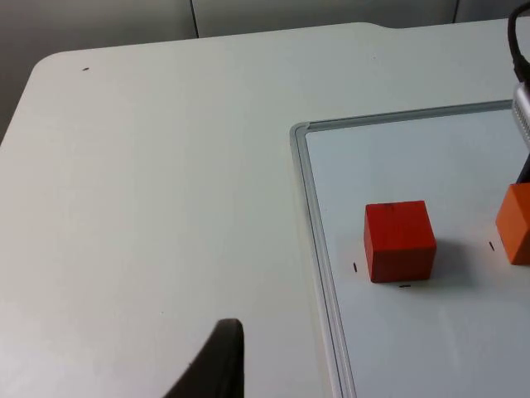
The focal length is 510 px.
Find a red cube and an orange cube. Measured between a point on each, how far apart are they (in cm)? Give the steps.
Red cube: at (399, 241), depth ≈ 41.0 cm
Orange cube: at (515, 224), depth ≈ 43.2 cm
Offset across the image ≈ 10.3 cm
Depth offset = 43.2 − 41.0 = 2.2 cm
Distance = √(offset across the image² + depth offset²) = √(10.3² + 2.2²) = 10.5 cm
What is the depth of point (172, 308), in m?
0.453
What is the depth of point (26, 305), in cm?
46.8
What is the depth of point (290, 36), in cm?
74.3
